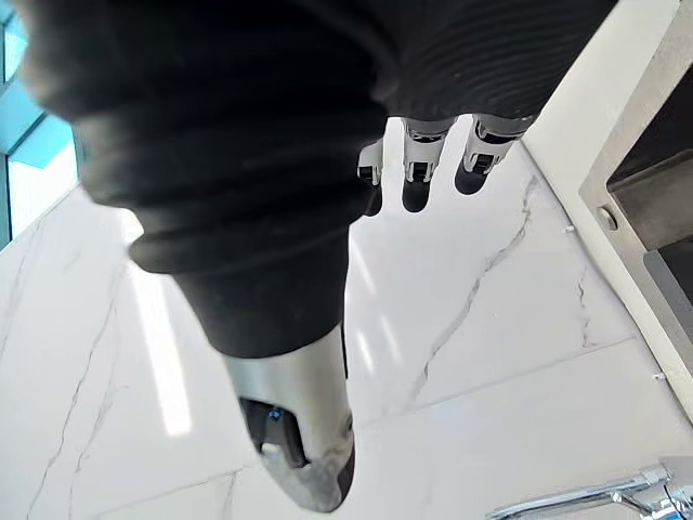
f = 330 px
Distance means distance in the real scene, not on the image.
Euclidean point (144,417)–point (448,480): 21 inches.
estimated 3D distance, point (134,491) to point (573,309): 30 inches.
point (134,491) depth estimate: 23 inches.
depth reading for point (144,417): 24 inches.
